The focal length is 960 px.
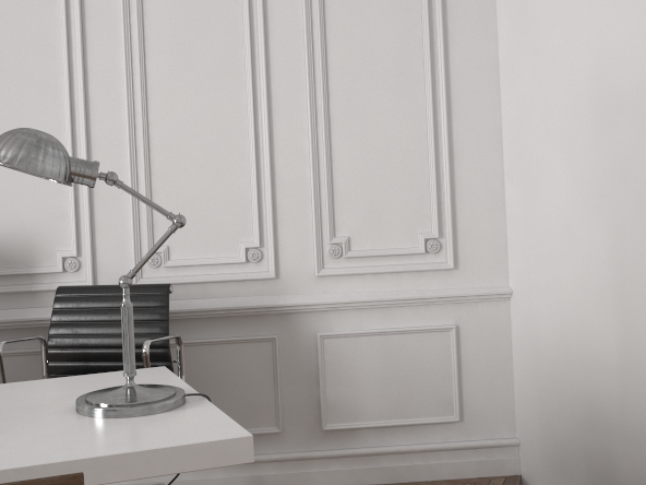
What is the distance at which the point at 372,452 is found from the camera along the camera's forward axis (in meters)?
4.12

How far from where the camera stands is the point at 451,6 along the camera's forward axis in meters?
4.07

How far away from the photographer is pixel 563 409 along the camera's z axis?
3.86 metres

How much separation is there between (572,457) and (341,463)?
941 mm

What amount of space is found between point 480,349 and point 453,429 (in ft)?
1.19

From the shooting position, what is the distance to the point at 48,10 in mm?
3907

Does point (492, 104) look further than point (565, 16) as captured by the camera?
Yes

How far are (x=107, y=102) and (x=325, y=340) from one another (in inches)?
53.1

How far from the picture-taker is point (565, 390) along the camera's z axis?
3.84m

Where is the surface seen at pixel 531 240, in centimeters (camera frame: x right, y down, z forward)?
(85, -1, 398)

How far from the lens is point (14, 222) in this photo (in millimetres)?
3944

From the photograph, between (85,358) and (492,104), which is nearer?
(85,358)

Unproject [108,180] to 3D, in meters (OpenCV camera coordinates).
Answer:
(-0.53, -0.15, 2.36)

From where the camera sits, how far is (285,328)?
4.08 meters

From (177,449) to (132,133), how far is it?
2.18 metres

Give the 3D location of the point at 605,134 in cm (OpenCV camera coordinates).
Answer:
(101, -39, 349)

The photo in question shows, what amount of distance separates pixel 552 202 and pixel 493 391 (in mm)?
887

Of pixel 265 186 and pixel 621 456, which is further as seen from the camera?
pixel 265 186

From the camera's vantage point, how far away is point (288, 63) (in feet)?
13.2

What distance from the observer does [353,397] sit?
412cm

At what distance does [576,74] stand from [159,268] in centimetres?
183
